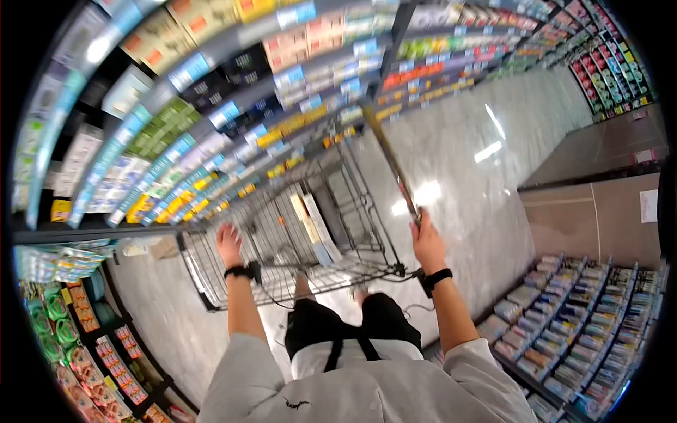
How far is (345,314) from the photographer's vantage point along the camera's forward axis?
54.17 inches

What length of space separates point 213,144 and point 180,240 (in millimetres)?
401

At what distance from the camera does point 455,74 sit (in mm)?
1107

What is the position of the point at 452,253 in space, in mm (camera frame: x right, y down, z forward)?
(847, 332, 1521)

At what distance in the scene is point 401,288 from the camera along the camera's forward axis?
4.656 ft

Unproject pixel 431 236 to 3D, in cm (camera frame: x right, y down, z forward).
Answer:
(21.3, 6.3, 49.5)

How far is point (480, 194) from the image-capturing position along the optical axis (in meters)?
1.542

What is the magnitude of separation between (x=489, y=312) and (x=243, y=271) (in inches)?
77.76

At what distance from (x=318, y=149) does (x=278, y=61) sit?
85.1 cm

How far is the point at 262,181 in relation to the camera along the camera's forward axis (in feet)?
4.164

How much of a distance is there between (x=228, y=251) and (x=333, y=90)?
655mm

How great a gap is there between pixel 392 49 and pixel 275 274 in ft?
3.357

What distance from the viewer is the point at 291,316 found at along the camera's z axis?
841 millimetres

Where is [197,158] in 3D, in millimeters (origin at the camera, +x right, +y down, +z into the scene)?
(-490, -175, 594)

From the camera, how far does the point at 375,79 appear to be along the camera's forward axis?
0.778 m

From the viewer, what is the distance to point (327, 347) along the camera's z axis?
531 mm

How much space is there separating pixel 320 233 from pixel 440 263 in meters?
0.500

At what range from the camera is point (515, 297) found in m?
1.431
